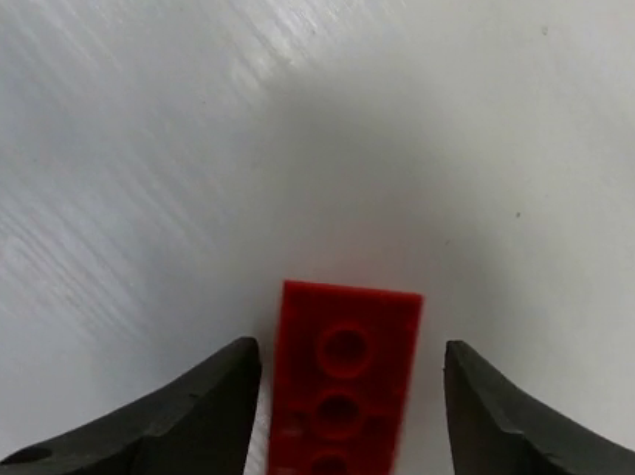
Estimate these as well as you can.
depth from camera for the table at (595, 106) I'd estimate 14.2 cm.
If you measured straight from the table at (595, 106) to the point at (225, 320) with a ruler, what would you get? Estimated: 10.8 cm.
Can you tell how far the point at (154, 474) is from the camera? Depth: 8.2 cm.
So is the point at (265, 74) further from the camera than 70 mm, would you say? yes
